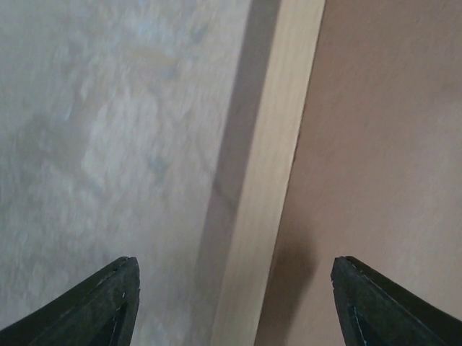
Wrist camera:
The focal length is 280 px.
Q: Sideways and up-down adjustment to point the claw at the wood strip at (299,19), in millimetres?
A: It needs 25 mm to the right and 79 mm up.
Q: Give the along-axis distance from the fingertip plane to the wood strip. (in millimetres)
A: About 56 mm along the axis.
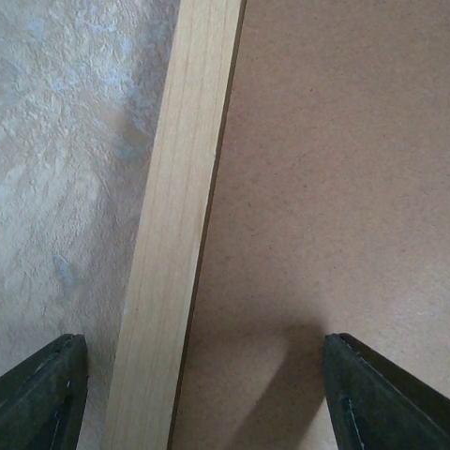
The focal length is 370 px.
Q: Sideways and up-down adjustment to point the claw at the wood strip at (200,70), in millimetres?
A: It needs 1 mm to the left and 68 mm up.
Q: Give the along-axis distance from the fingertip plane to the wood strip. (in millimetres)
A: About 21 mm along the axis.
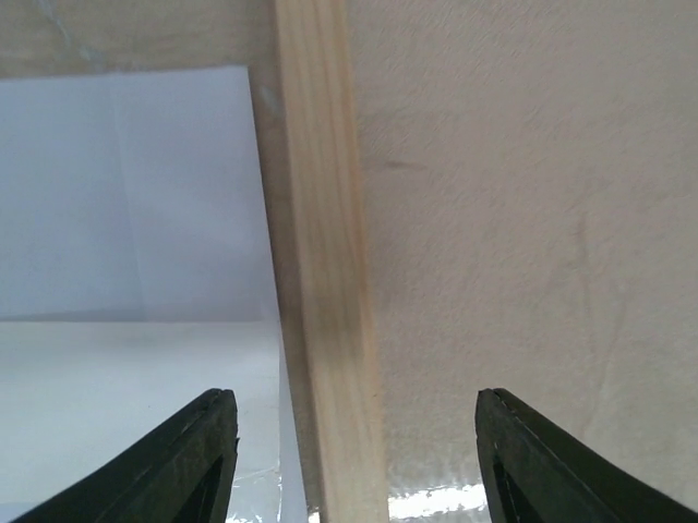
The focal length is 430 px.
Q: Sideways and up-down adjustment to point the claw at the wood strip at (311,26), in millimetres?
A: It needs 14 mm to the left and 81 mm up.
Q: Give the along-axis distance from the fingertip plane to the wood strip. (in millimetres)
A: About 73 mm along the axis.
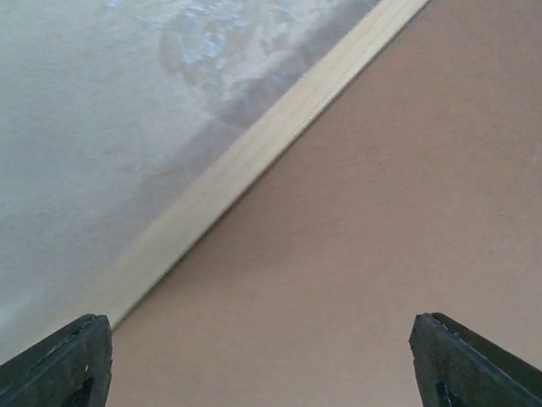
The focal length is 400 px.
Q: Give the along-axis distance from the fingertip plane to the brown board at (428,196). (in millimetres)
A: About 96 mm along the axis.
